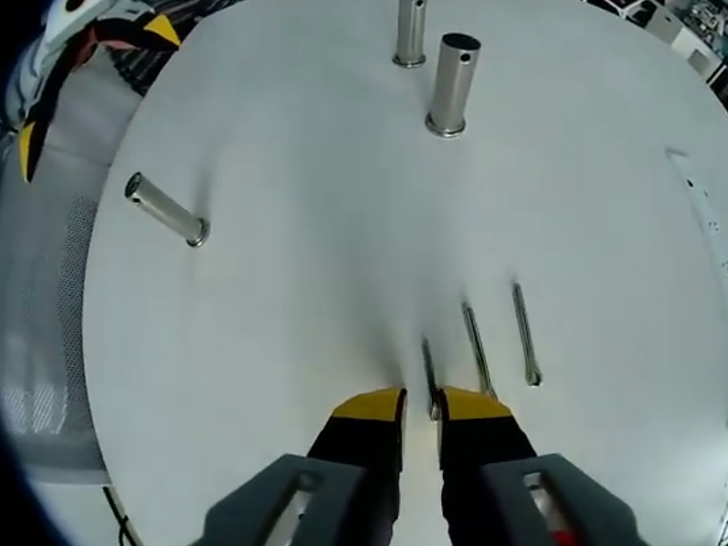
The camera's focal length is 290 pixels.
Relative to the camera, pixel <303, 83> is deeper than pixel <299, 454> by 0.066 m.
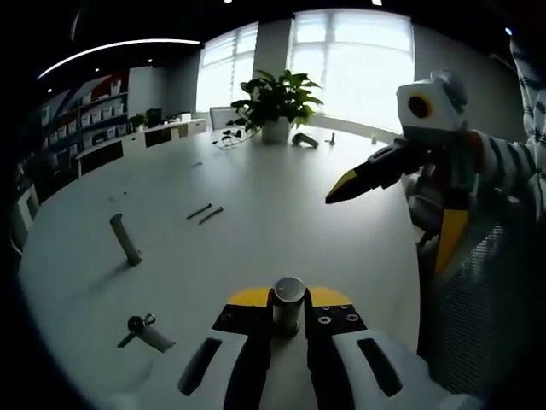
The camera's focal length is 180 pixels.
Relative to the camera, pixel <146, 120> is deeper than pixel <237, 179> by 1.677 m.
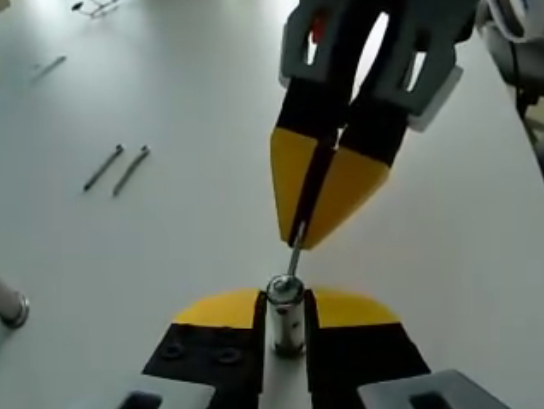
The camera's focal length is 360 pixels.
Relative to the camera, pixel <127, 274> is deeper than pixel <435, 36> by 0.082 m.
